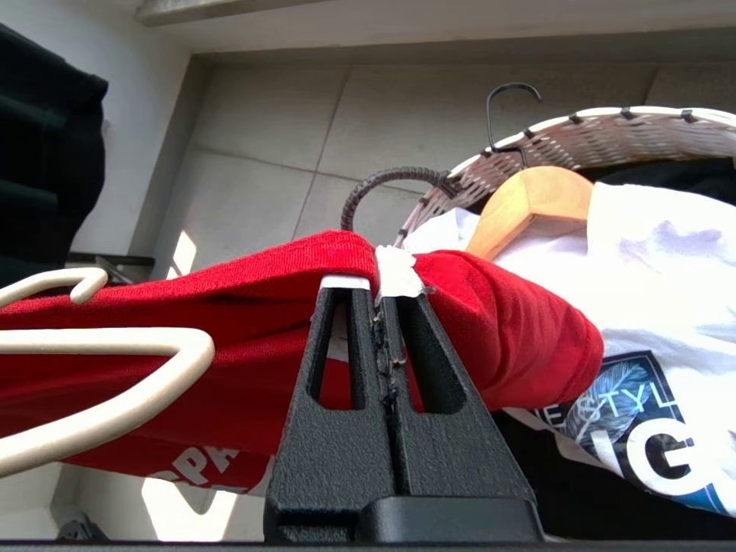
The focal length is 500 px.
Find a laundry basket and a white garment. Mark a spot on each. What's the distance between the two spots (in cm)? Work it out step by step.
Laundry basket: pixel (604, 136), depth ≈ 41.5 cm
White garment: pixel (686, 271), depth ≈ 33.2 cm
Gap across the image ≈ 11.4 cm
Depth gap = 41.5 − 33.2 = 8.3 cm
Straight-line distance = √(gap across the image² + depth gap²) = √(11.4² + 8.3²) = 14.1 cm
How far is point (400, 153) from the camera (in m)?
0.997
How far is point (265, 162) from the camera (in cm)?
129.0
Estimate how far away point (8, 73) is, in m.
0.549
